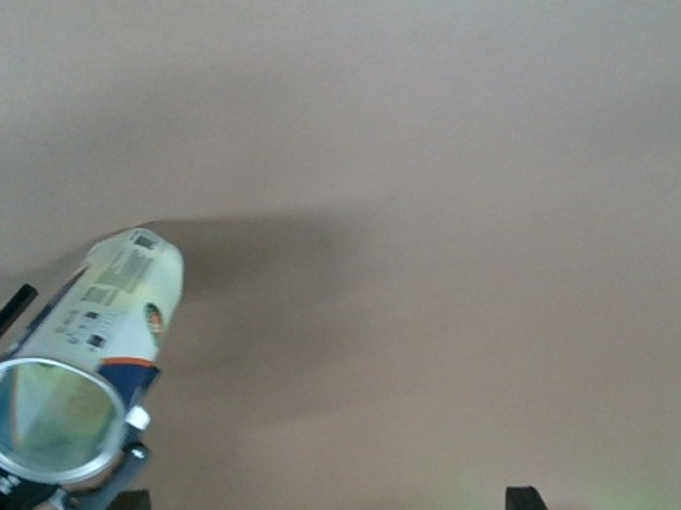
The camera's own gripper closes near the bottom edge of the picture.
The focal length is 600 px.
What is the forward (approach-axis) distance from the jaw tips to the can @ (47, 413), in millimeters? 180 millimeters more.
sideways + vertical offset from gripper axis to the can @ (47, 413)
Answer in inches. It's 6.9 inches to the left and 1.5 inches down in the gripper's frame.
